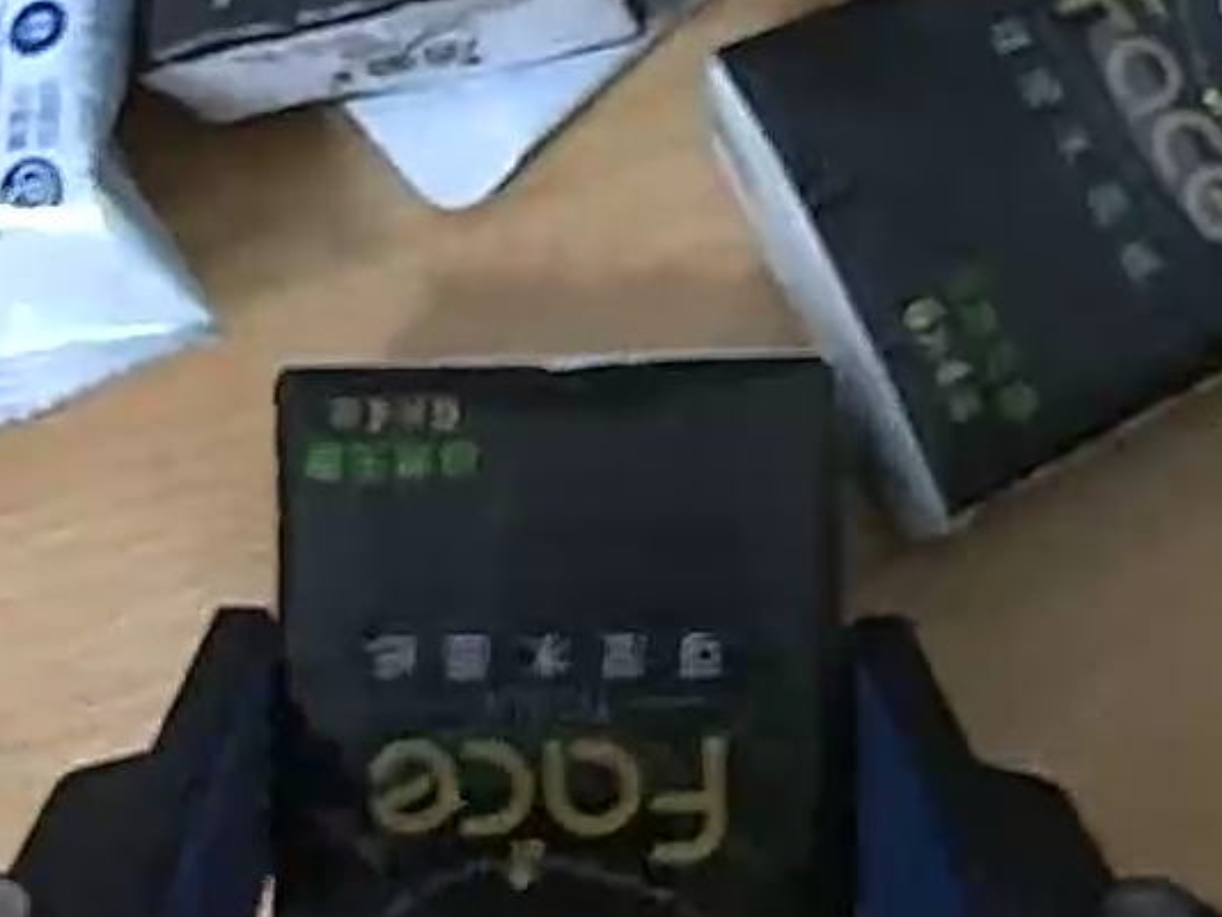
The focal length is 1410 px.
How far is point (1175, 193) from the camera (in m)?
0.118
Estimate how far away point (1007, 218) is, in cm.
11.9
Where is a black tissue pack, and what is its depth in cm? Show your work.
Position in the image: (569, 762)
Edge pixels: (287, 724), (847, 724)
Apparent size = 847 - 287 = 560 px
True size ≈ 4.5 cm
Depth = focal length * true size / apparent size = 1410 * 4.5 / 560 = 11.3 cm
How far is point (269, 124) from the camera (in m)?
0.147
